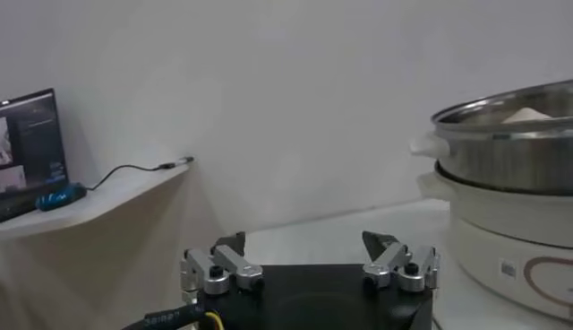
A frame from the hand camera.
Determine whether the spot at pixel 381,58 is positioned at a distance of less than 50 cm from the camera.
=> no
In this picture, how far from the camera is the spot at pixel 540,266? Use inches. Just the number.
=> 11.8
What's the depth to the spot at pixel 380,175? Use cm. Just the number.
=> 69.6
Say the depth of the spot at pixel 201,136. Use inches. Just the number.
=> 28.6
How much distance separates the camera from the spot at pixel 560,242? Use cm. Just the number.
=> 28.3
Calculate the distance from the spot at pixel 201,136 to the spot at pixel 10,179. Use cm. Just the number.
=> 51.0
